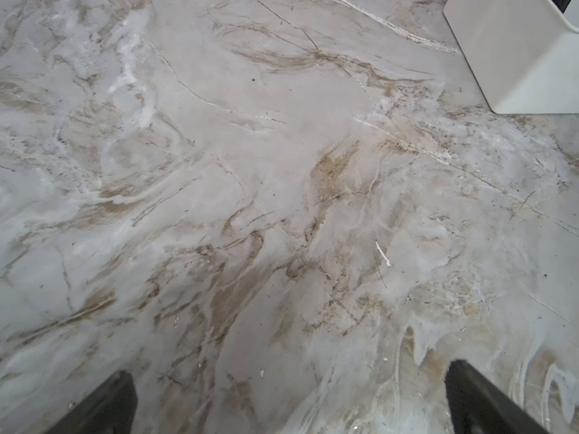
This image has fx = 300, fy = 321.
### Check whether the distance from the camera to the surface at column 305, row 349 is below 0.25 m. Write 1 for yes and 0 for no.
1

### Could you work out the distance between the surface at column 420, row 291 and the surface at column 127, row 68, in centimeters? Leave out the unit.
28.8

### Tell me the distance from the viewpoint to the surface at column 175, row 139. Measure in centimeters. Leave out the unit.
23.2

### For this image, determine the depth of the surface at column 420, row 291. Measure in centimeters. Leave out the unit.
20.6

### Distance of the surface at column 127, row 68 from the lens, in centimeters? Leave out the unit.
25.6

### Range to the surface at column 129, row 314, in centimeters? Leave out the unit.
17.7

